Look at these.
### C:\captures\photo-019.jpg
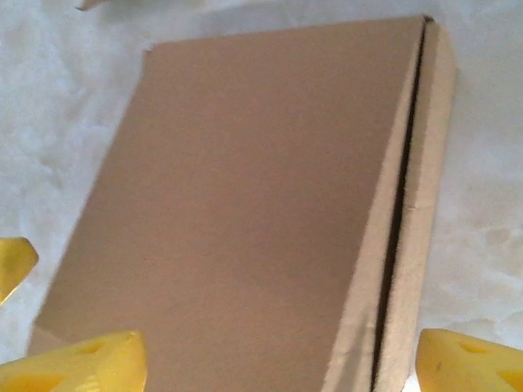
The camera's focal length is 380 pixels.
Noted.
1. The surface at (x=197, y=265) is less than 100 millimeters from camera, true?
nope
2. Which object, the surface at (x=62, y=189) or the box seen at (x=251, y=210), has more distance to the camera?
the surface at (x=62, y=189)
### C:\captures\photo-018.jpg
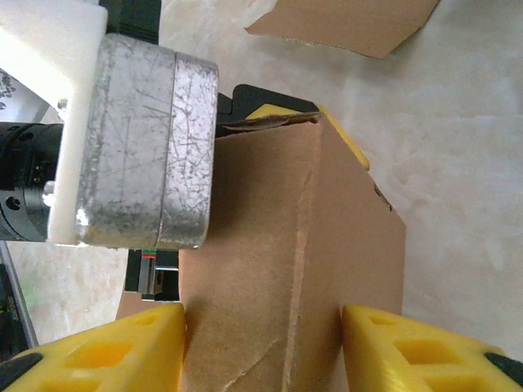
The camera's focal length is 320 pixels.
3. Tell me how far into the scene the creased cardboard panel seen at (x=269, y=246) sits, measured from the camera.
approximately 79 millimeters
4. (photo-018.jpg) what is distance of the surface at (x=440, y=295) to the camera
approximately 183 millimeters
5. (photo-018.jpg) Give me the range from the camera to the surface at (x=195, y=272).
approximately 90 millimeters
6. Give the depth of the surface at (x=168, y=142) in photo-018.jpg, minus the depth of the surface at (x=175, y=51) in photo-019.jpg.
-139 millimeters
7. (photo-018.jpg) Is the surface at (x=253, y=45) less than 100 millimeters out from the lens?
nope
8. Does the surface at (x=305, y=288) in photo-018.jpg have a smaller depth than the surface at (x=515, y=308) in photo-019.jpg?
yep
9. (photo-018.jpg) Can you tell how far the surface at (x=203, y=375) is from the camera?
approximately 85 millimeters
